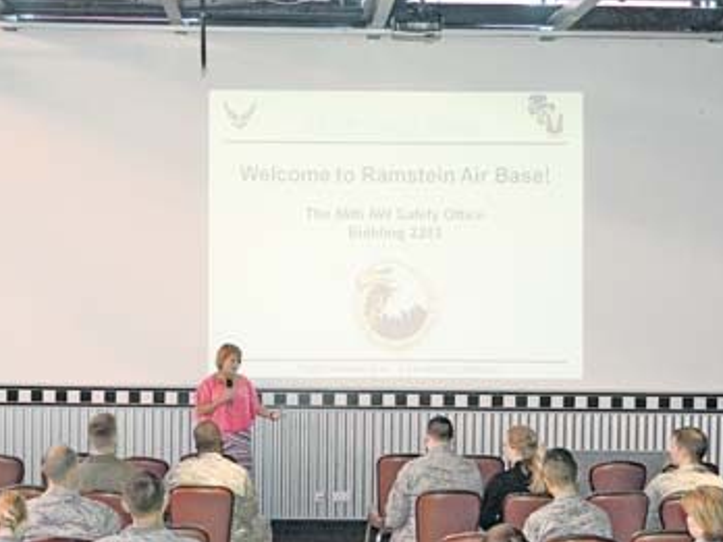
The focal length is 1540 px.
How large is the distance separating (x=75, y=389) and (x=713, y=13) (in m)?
6.60

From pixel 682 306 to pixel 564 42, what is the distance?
2.66 metres

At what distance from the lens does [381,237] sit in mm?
14076

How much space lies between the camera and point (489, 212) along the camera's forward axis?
554 inches

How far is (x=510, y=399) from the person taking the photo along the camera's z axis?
1401 cm

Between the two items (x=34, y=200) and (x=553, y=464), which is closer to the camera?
(x=553, y=464)

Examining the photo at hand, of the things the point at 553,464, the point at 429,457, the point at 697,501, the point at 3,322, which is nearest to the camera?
the point at 697,501

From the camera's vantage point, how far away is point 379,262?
1406 cm

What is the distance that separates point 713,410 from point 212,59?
5593 mm

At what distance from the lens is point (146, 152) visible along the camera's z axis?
13990mm

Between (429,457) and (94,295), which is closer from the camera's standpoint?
(429,457)

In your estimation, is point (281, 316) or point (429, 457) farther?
point (281, 316)

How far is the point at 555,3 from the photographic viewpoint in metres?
13.5

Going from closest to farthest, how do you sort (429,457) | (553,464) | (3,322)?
(553,464) < (429,457) < (3,322)

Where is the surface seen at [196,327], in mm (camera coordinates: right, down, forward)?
(-1496, 509, 13966)

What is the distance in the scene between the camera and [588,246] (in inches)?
556

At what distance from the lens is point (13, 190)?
14.0 metres

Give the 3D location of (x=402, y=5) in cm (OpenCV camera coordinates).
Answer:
(35, -227, 1317)

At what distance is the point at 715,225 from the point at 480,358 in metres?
2.50

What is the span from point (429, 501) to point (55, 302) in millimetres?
5513

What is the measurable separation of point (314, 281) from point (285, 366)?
819mm

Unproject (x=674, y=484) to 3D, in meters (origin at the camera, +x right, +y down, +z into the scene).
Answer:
(2.01, 1.38, 9.86)

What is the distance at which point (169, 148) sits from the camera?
45.9ft
